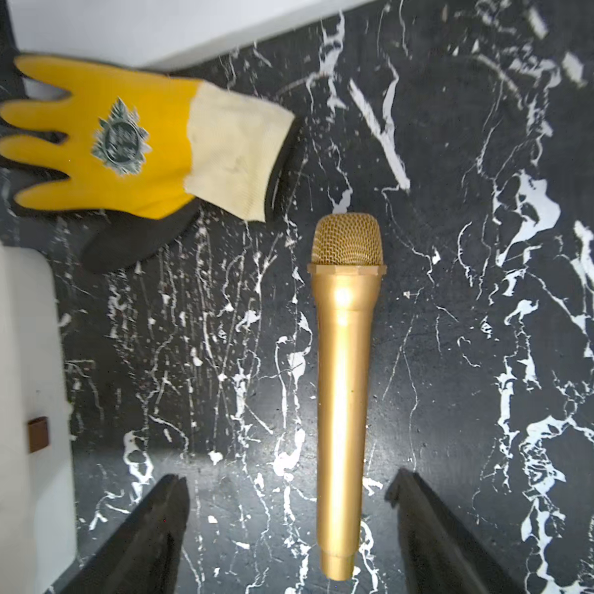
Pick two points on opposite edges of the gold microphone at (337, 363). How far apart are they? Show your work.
Physical span ≈ 21.4 cm
Edge pixels: (320, 547), (352, 213)
Apparent span = √((352 − 320)² + (547 − 213)²) = 336 px
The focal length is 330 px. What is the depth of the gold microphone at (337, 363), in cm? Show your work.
Distance from the camera = focal length × physical span / apparent span = 330 × 21.4 / 336 = 21.0 cm
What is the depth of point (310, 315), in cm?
24.8
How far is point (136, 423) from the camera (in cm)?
27.9
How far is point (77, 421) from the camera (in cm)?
28.9
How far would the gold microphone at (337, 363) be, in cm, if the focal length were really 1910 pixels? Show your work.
Distance from the camera = focal length × physical span / apparent span = 1910 × 21.4 / 336 = 121.6 cm
